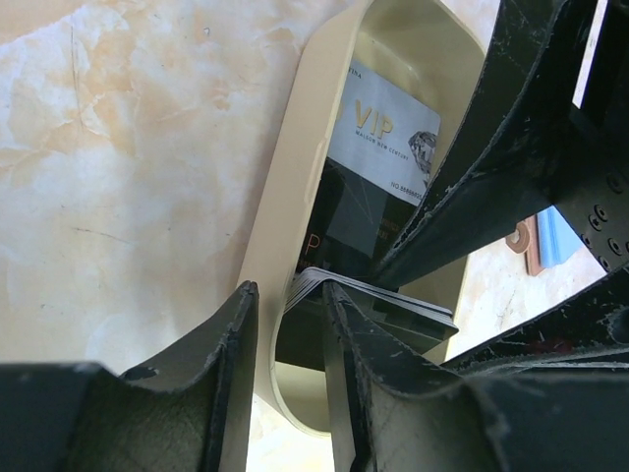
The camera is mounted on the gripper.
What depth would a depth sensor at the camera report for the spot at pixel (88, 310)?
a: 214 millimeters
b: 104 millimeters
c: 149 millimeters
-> c
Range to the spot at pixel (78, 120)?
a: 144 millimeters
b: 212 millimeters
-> a
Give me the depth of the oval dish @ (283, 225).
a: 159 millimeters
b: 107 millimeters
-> a
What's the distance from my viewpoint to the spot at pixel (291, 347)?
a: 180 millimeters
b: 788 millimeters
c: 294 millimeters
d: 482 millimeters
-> a
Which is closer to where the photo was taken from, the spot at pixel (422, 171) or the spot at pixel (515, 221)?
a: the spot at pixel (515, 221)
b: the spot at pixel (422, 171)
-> a
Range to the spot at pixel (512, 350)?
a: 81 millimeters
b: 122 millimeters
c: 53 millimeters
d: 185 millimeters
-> b
